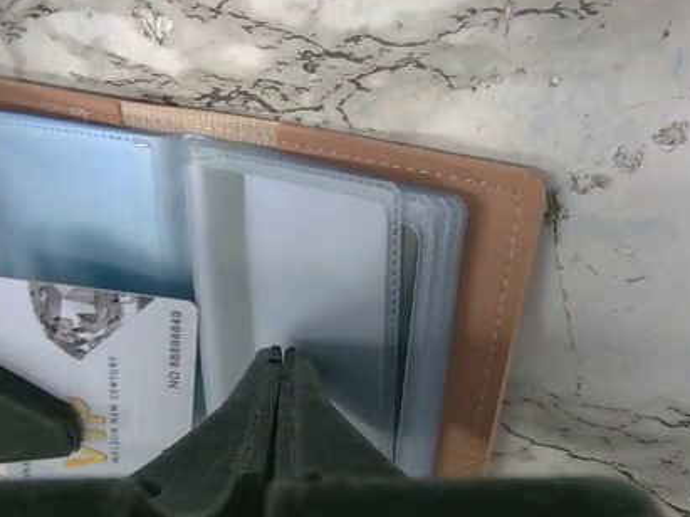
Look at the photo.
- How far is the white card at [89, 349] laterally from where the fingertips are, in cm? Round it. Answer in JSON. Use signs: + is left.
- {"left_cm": 5}
